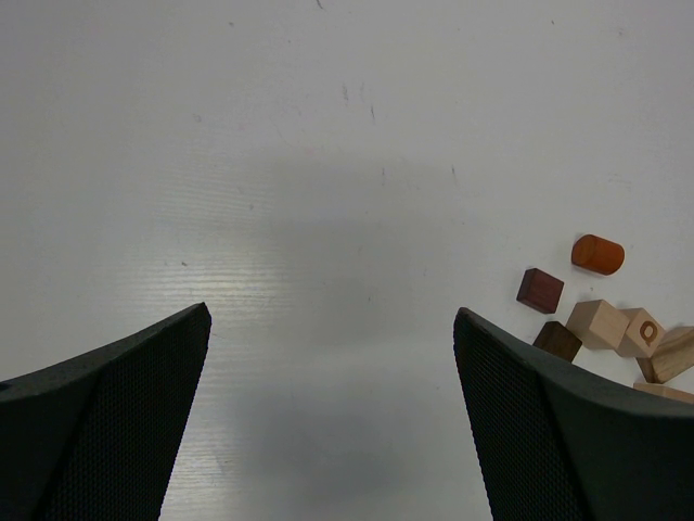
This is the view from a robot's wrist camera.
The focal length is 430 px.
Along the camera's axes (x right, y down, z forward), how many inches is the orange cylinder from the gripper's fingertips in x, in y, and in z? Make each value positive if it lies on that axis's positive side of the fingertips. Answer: (8.5, -1.0, 7.9)
